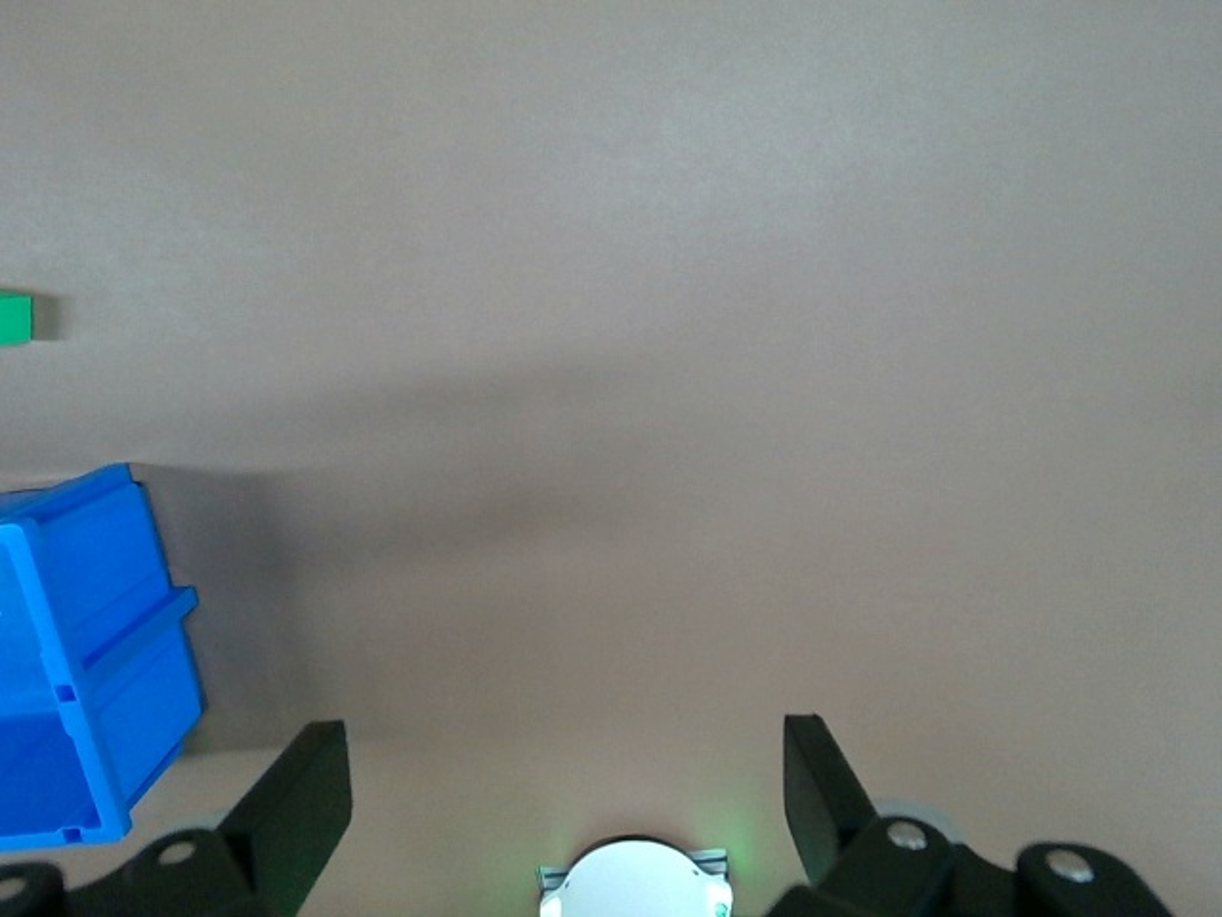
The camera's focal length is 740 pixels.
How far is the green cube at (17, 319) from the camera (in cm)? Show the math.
Physical span: about 3.9 cm
Edge pixels: (17, 293), (17, 344)
Span in the image = 344 - 293 = 51 px
Distance = focal length * physical span / span in the image = 740 * 3.9 / 51 = 56.6 cm
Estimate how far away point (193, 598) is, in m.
0.64
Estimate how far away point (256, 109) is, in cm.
53.3
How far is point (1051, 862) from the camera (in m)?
0.10
